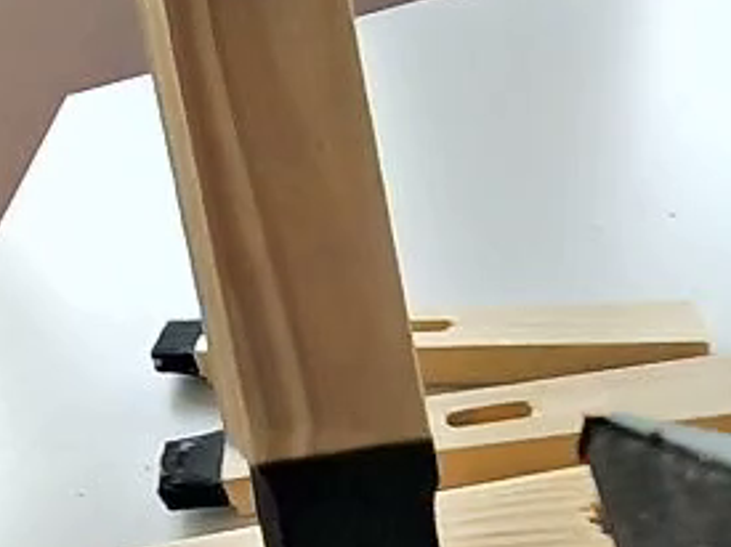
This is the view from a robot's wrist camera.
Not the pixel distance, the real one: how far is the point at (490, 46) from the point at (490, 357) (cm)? roughly 41.7 cm
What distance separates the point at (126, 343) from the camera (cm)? The camera is 41.5 cm from the point at (126, 343).
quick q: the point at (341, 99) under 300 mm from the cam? Yes
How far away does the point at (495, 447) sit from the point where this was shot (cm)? Around 27.8 cm.
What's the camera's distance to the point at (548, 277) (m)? It's roughly 0.398 m from the lens.
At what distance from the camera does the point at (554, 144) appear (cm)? The point at (554, 144) sits about 51.5 cm away.
